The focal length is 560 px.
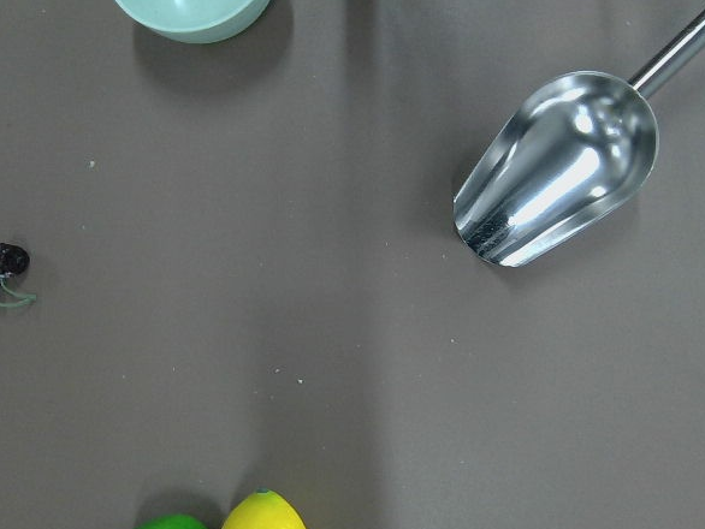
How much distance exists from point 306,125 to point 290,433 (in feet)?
0.787

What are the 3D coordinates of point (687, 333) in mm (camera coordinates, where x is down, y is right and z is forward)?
(50, 240, 393)

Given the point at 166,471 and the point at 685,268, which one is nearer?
the point at 685,268

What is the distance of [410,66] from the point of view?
439 millimetres

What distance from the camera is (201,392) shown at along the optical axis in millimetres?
433

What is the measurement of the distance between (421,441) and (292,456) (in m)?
0.097

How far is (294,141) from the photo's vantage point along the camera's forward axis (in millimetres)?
444

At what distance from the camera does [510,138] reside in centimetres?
39.6

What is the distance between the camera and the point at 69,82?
0.474 m

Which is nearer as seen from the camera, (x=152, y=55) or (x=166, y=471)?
(x=166, y=471)

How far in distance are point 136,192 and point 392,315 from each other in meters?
0.230

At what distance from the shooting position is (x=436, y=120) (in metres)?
0.432

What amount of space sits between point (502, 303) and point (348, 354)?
0.399 feet

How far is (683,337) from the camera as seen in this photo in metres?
0.393

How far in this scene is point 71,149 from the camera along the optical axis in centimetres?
46.8

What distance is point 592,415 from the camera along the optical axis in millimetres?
396

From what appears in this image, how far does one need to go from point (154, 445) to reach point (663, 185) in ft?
1.416

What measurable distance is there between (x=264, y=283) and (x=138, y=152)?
15.2cm

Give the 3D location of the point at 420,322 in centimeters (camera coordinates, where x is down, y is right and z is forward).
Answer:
(4.4, 5.1, 41.8)

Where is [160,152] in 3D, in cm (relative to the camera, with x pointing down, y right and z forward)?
(-9.2, -15.6, 45.7)

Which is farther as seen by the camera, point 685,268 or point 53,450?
point 53,450
